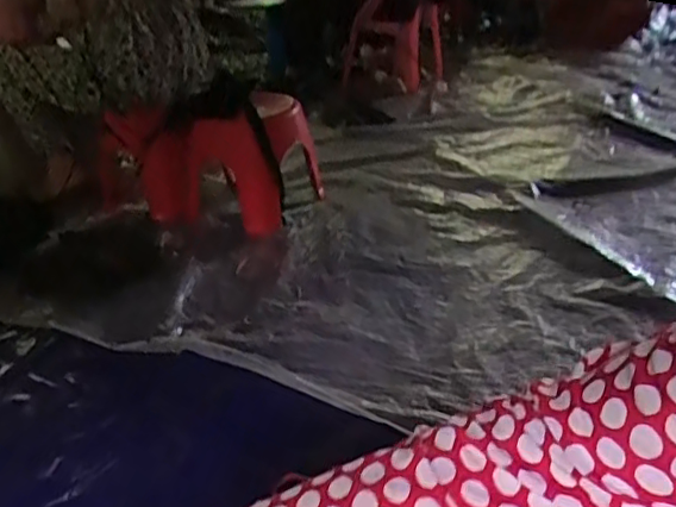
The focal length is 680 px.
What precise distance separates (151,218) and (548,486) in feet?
5.875

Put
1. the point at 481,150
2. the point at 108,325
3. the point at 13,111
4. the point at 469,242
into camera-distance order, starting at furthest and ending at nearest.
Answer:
the point at 481,150 → the point at 13,111 → the point at 469,242 → the point at 108,325

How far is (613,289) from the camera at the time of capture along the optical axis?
1432 mm

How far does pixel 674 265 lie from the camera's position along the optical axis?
59.15 inches

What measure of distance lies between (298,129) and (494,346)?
927 millimetres

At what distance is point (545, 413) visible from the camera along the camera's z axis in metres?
0.277

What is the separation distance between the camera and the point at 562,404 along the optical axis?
0.275 m

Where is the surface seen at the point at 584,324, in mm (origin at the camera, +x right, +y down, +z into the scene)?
(479, 137, 1309)

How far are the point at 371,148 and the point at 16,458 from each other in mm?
1911

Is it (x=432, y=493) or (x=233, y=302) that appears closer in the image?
(x=432, y=493)

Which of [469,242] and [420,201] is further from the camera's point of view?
[420,201]

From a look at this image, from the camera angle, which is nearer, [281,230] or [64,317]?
[64,317]

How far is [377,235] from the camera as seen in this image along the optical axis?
174.0cm

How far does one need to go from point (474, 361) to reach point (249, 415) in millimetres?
415

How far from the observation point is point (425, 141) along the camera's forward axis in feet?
8.128

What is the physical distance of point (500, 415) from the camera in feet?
0.958

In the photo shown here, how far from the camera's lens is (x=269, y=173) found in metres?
1.717

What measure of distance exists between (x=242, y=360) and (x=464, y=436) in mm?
971

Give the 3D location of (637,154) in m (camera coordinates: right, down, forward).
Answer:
(1.028, -0.341, 2.319)

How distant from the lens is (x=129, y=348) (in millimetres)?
1315

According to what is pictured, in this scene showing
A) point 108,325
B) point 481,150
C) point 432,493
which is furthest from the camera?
point 481,150

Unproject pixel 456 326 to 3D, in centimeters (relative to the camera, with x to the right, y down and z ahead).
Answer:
(23.7, 14.7, 135.3)

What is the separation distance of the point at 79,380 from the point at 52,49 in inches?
39.00
